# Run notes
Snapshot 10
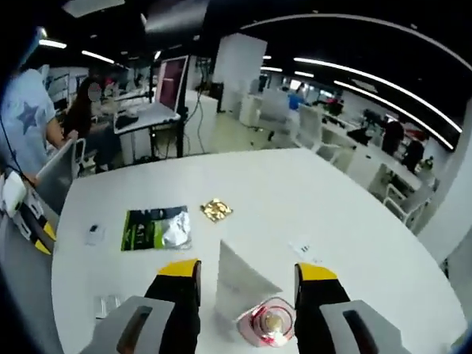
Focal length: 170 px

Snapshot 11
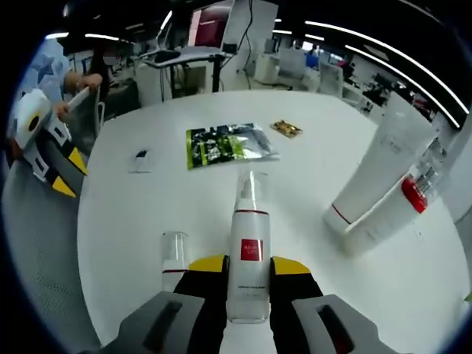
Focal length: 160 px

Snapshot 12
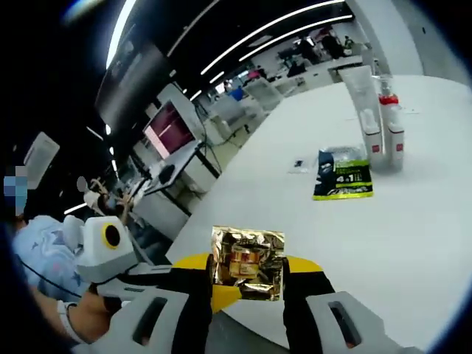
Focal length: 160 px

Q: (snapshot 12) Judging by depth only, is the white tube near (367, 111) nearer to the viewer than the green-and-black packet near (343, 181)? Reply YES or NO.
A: YES
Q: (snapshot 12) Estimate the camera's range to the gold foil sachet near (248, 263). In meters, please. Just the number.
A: 0.11
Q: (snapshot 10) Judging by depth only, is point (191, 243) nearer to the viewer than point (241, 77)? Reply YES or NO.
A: YES
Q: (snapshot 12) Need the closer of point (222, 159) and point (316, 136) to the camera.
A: point (316, 136)
